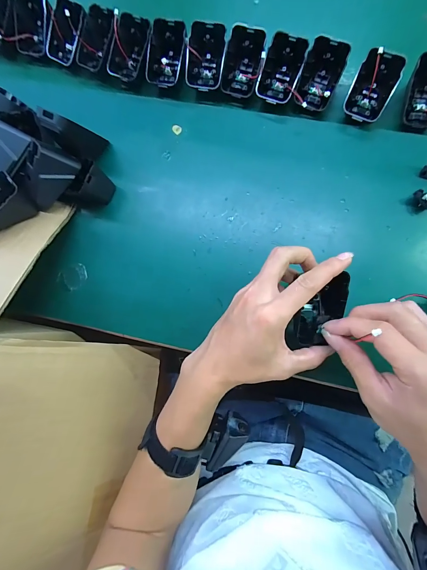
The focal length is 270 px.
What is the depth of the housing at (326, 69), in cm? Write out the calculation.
Edges: (334, 40), (307, 111)
True span ≈ 9.1 cm
Apparent span = √((334 - 307)² + (111 - 40)²) = 76 px
Depth = focal length · true span / apparent span = 270 · 9.1 / 76 = 32.3 cm
